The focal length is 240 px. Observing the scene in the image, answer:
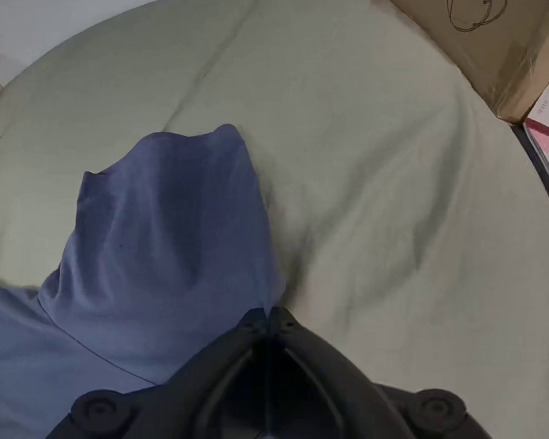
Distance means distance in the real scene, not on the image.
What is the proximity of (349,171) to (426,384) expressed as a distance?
16.1 cm

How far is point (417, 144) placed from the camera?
0.600 ft

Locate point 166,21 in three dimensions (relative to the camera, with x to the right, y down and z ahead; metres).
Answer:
(-0.208, -0.384, 0.333)

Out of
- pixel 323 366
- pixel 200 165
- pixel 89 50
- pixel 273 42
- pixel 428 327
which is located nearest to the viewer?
pixel 323 366

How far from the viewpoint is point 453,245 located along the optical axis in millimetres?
148

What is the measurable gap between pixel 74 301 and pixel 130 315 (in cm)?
5.6

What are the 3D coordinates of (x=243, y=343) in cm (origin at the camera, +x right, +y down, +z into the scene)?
(-1.1, 4.4, 7.9)

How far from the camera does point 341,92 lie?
211 millimetres

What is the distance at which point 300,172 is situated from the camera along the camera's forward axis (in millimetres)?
175

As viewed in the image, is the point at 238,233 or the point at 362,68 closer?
the point at 238,233

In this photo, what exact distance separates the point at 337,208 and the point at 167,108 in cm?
19.2

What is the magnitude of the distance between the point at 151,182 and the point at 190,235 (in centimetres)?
5.1

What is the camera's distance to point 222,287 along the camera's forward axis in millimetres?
141

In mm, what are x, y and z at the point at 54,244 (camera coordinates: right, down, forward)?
(-202, 25, 160)

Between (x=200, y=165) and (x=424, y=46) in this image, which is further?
(x=424, y=46)

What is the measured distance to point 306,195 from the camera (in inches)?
6.59

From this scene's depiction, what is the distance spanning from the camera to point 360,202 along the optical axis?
16.3cm

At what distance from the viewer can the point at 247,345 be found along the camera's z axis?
0.079 m

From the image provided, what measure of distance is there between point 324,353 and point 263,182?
126mm

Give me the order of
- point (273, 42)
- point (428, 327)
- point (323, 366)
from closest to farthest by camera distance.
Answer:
point (323, 366) < point (428, 327) < point (273, 42)

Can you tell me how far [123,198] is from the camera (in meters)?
0.163

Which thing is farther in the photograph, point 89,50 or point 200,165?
point 89,50

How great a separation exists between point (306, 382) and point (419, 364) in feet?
0.350
